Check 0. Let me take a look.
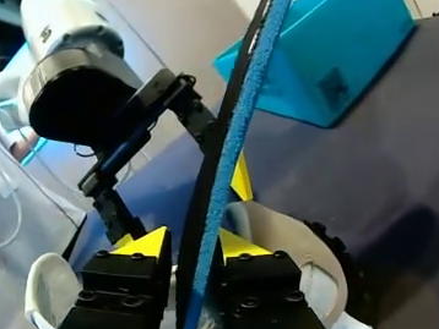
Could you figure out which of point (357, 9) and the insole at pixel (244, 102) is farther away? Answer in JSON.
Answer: {"result": "point (357, 9)"}
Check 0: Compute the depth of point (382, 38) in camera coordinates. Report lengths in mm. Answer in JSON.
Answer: {"result_mm": 311}
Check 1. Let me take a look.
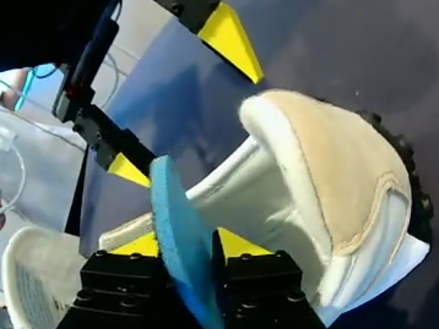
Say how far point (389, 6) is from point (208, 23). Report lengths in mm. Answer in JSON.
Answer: {"result_mm": 189}
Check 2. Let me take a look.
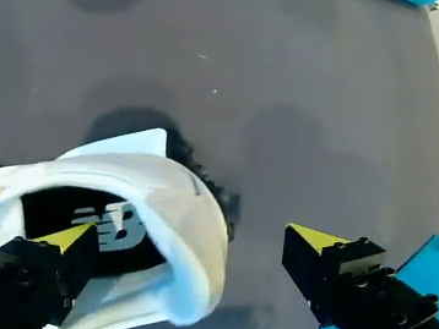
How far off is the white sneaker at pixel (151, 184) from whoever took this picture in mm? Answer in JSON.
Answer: {"result_mm": 94}
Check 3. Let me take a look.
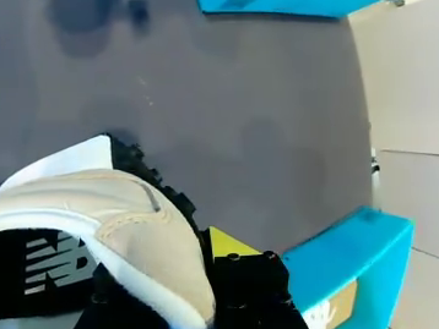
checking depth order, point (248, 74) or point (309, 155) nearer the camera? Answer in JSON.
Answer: {"result": "point (248, 74)"}
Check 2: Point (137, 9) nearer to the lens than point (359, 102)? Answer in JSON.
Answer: {"result": true}
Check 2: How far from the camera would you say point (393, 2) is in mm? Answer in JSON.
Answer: {"result_mm": 248}
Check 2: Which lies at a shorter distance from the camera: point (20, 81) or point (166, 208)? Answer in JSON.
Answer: {"result": "point (166, 208)"}
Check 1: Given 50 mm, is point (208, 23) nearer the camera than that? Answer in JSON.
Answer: {"result": false}
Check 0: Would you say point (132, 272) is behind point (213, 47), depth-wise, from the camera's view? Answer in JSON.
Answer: {"result": false}
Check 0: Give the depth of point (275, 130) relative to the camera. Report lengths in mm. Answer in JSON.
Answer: {"result_mm": 437}
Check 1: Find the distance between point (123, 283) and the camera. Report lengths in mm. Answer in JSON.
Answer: {"result_mm": 73}
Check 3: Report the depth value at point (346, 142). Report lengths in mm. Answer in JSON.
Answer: {"result_mm": 461}
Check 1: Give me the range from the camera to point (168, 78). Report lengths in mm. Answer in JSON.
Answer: {"result_mm": 478}
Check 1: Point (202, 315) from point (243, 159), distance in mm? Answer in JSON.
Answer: {"result_mm": 72}
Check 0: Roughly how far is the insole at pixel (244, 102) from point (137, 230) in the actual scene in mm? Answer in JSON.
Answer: {"result_mm": 161}
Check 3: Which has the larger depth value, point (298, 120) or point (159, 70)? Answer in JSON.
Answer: {"result": "point (298, 120)"}
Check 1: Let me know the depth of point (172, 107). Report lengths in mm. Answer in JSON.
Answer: {"result_mm": 414}
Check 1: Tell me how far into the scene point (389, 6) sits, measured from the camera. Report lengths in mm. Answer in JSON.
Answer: {"result_mm": 164}
